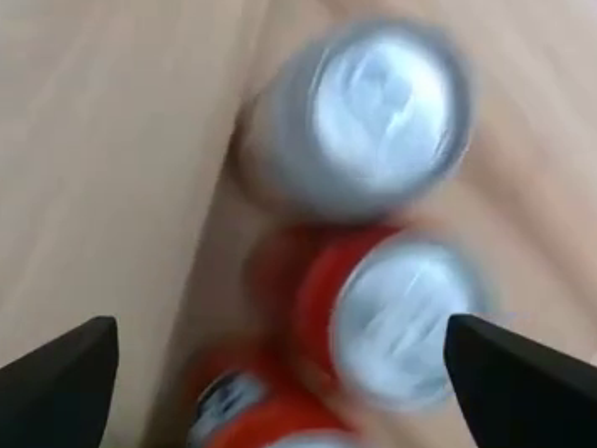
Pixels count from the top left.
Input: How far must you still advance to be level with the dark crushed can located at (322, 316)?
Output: This photo doesn't show any dark crushed can.
Input: Should the TCP slide left or right to align with the red can located at (386, 314)?
Output: Right
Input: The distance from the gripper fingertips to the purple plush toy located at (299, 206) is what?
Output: I can't spot any purple plush toy.
